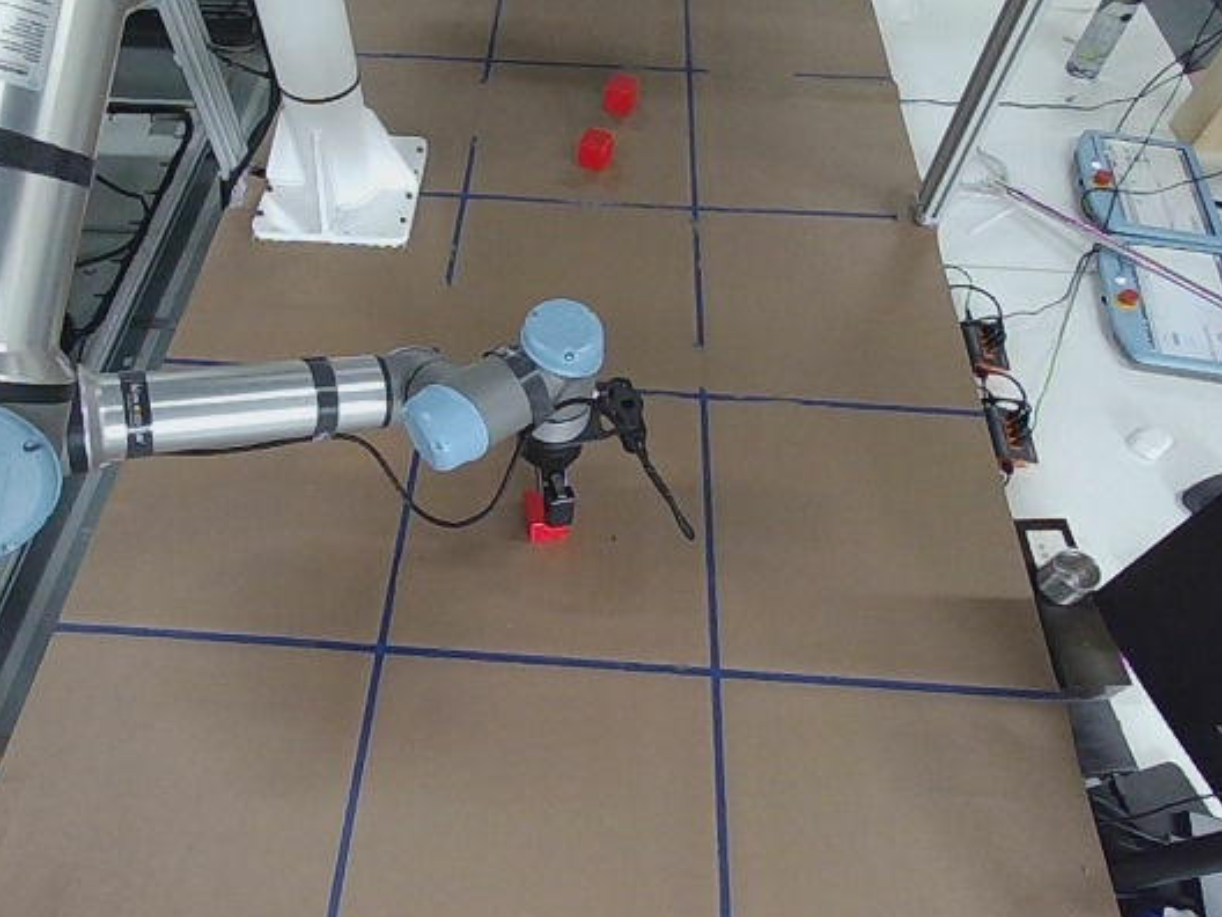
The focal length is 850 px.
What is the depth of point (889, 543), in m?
1.10
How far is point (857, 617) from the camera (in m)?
1.05
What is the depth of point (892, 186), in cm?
149.8
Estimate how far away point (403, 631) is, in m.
1.03
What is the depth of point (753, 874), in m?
0.89
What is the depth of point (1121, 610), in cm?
98.6
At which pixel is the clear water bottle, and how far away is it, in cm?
(1107, 26), 178.4 cm
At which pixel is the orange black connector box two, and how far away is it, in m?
(1007, 417), 1.297 m
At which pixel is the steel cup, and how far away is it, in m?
(1068, 577), 1.085 m
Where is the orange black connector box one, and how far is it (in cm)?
(984, 336), 138.7 cm
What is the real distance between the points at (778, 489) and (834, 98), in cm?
89.5
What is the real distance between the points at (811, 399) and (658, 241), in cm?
37.4
